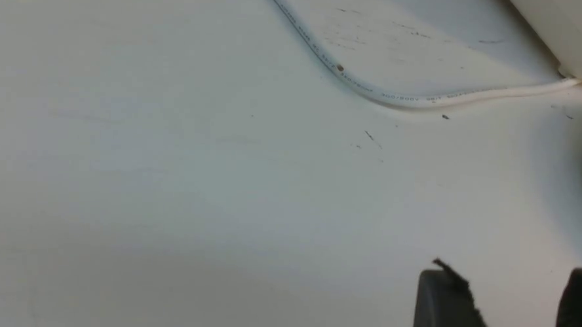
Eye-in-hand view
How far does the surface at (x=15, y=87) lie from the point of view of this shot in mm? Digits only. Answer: 261
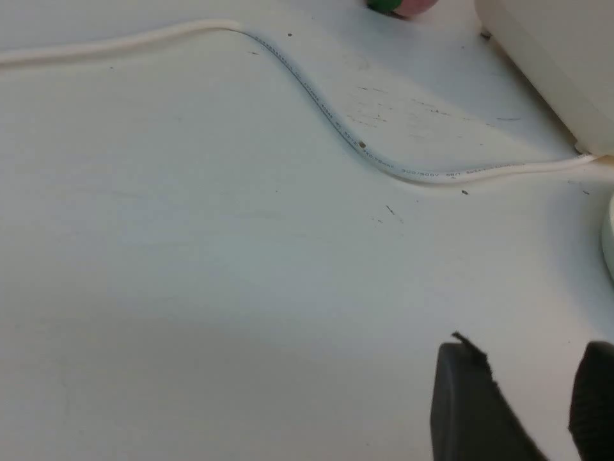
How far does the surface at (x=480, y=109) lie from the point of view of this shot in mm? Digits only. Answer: 433
